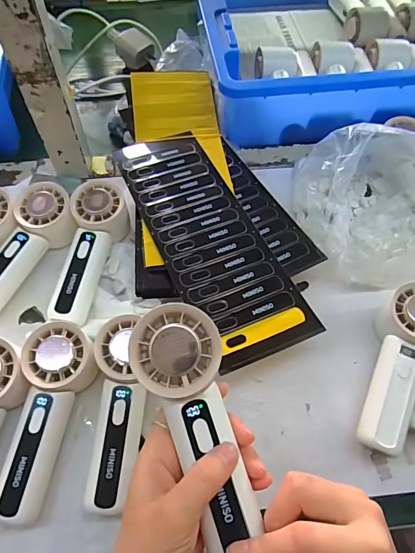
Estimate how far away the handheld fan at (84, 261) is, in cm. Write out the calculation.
Opposite edges: (107, 181), (77, 325)
Physical size ≈ 15.4 cm
Size in the image = √((107 - 77)² + (325 - 181)²) = 147 px
Focal length ≈ 400 px
Depth = focal length × physical size / size in the image = 400 × 15.4 / 147 = 41.9 cm
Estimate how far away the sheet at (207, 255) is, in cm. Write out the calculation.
Opposite edges: (162, 140), (257, 361)
Physical size ≈ 25.6 cm
Size in the image = √((257 - 162)² + (361 - 140)²) = 241 px
Depth = focal length × physical size / size in the image = 400 × 25.6 / 241 = 42.5 cm
